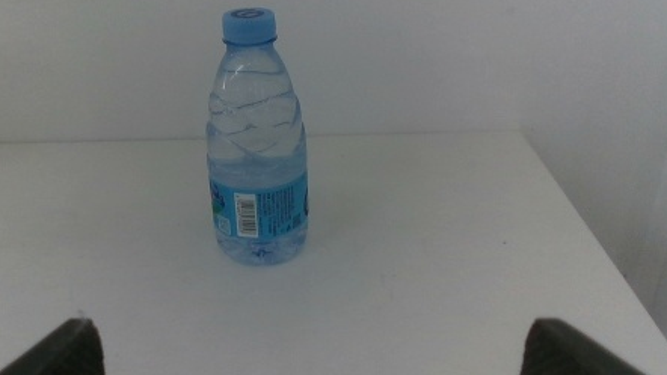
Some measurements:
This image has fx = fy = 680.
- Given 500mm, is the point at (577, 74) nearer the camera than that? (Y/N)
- N
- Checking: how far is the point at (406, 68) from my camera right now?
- 641mm
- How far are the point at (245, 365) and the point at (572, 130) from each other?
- 442mm
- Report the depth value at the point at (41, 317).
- 410mm
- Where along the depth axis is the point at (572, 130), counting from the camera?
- 685mm
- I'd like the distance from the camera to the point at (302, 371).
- 378mm
